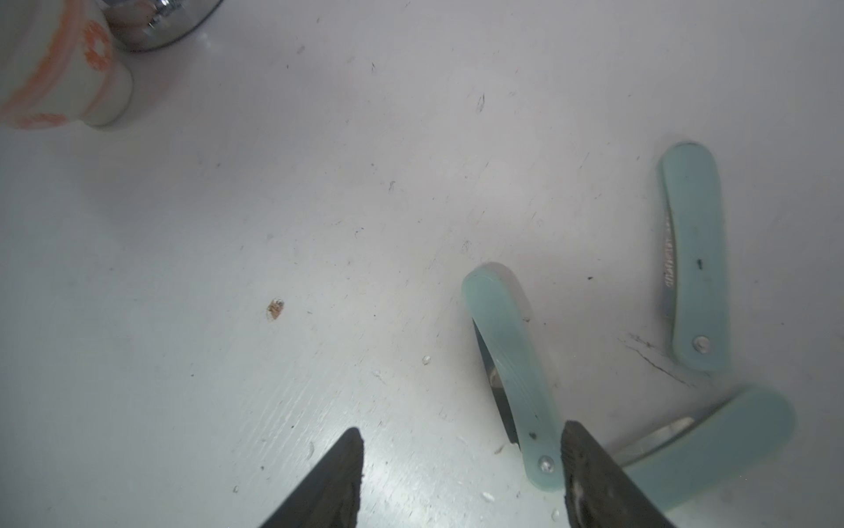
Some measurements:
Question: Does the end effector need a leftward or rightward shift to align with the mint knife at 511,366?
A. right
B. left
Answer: A

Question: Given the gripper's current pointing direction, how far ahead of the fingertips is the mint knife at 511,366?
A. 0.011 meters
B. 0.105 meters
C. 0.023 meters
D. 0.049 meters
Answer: D

